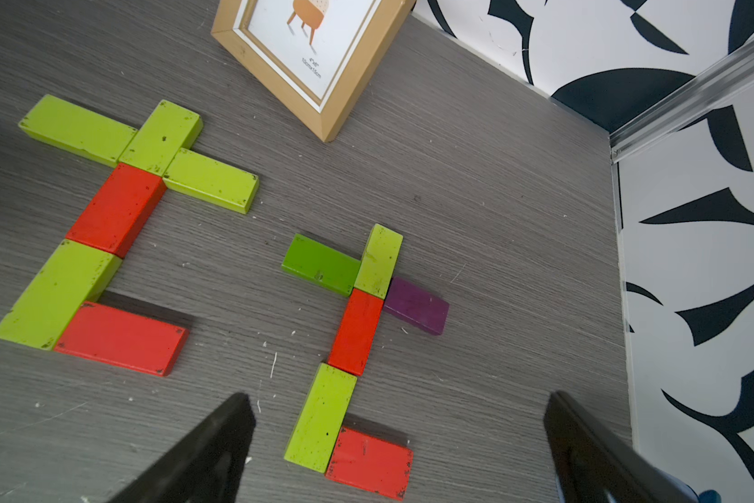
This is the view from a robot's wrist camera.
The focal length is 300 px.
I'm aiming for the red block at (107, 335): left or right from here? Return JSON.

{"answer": "left"}

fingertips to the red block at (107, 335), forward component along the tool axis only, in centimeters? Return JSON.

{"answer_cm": 8.0}

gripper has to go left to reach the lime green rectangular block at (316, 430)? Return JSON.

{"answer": true}

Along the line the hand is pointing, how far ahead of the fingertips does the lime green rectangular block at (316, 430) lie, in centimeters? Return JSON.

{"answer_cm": 7.1}

